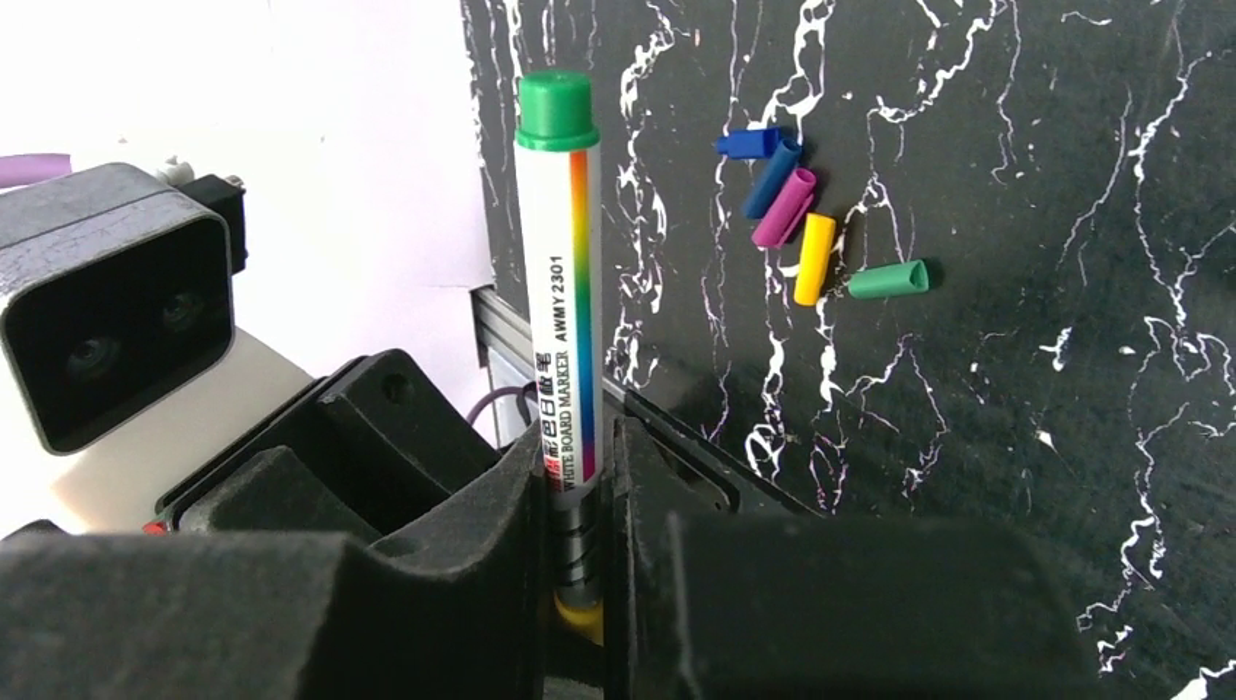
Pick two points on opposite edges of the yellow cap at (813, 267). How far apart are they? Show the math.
Real size ≈ 4.1 cm
Edge pixels: (807, 306), (822, 216)
Size in pixels = √((822 - 807)² + (306 - 216)²) = 91 px
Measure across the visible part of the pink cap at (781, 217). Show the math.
Real size ≈ 4.0 cm
Edge pixels: (763, 247), (811, 173)
Size in pixels = √((811 - 763)² + (247 - 173)²) = 88 px
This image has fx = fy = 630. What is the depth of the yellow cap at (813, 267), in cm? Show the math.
Distance = focal length × real size / size in pixels = 630 × 4.1 / 91 = 28.4 cm
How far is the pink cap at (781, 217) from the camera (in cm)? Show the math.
Distance = focal length × real size / size in pixels = 630 × 4.0 / 88 = 28.6 cm
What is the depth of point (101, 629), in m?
0.030
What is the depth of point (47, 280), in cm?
9.9
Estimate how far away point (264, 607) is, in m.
0.031
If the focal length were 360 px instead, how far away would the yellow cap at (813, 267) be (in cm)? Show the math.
Distance = focal length × real size / size in pixels = 360 × 4.1 / 91 = 16.2 cm
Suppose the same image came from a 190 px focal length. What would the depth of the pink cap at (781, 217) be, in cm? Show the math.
Distance = focal length × real size / size in pixels = 190 × 4.0 / 88 = 8.6 cm
